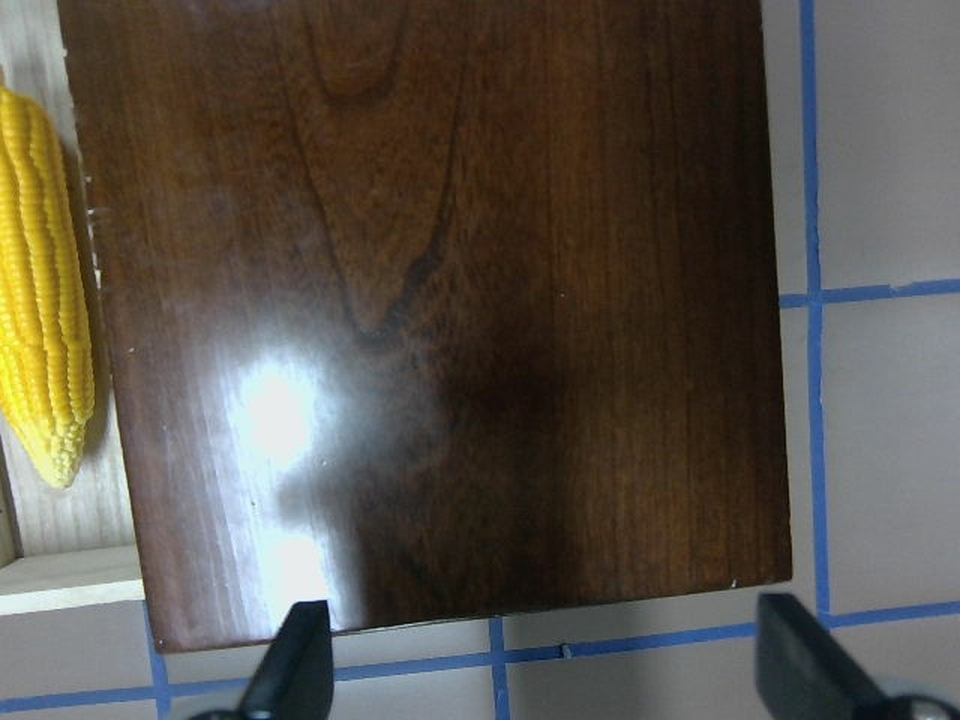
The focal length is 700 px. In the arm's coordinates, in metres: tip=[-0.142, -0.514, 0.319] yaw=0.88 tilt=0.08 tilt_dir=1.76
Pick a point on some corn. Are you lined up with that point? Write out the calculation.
Corn: pixel (45, 329)
Spot straight below the gripper: (503, 490)
Offset right in the picture ≈ -0.232 m
Offset up in the picture ≈ 0.070 m
Picture right, in the arm's axes = (cos(yaw), sin(yaw)) = (cos(0.88), sin(0.88)) = (0.637, 0.771)
Picture up, in the arm's axes = (-sin(yaw), cos(yaw)) = (-0.771, 0.637)
Move = offset right × picture right + offset up × picture up = -0.232 × (0.637, 0.771) + 0.070 × (-0.771, 0.637) = (-0.202, -0.134) m
Goal = tip + move = (-0.142, -0.514) + (-0.202, -0.134) = (-0.344, -0.648) m
Distance to move = √((-0.202)² + (-0.134)²) = 0.242 m
Lined up (within 0.02 m)? 0.242 ≥ 0.02, so no
